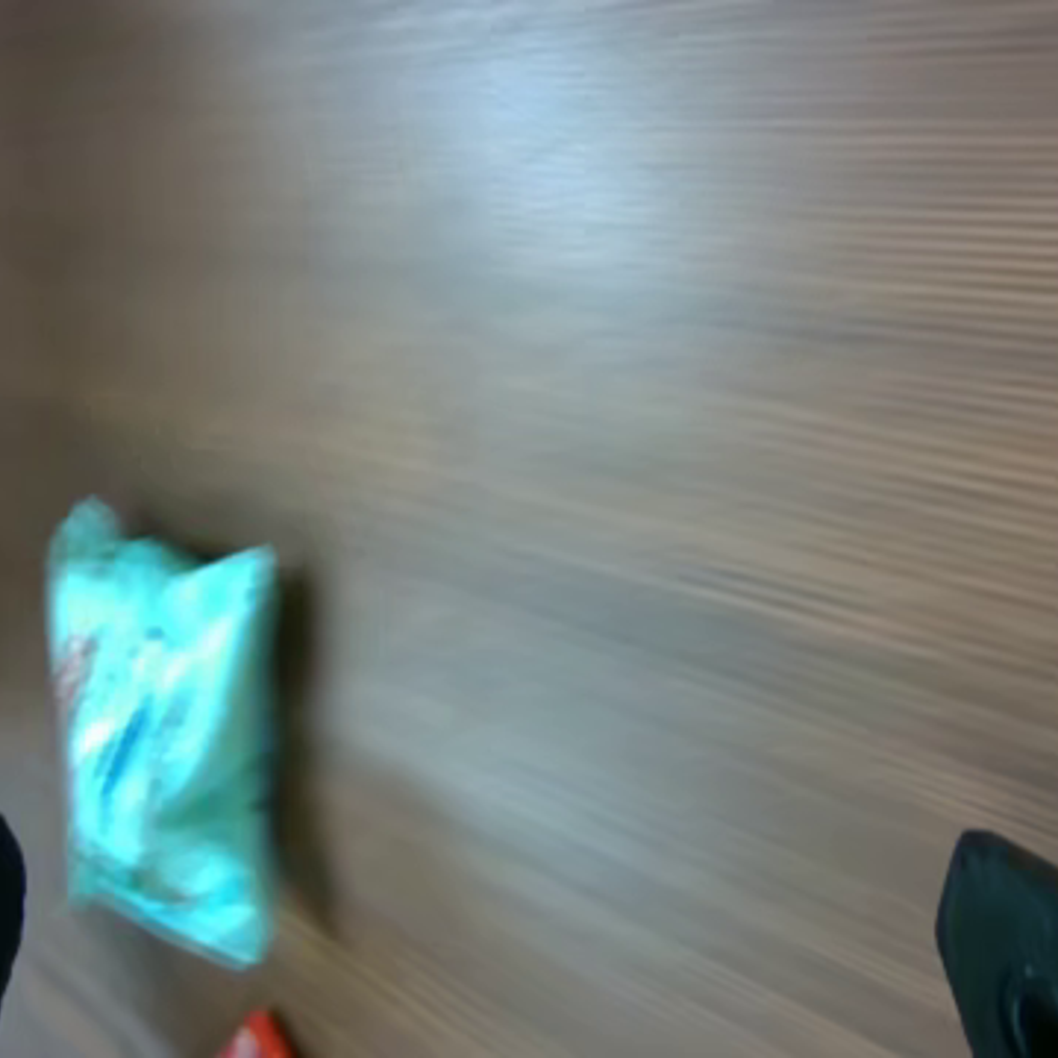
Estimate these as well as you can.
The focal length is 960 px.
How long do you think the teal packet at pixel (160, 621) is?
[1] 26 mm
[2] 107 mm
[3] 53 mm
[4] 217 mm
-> [2] 107 mm
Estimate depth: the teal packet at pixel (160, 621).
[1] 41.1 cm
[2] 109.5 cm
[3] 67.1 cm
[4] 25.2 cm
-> [4] 25.2 cm
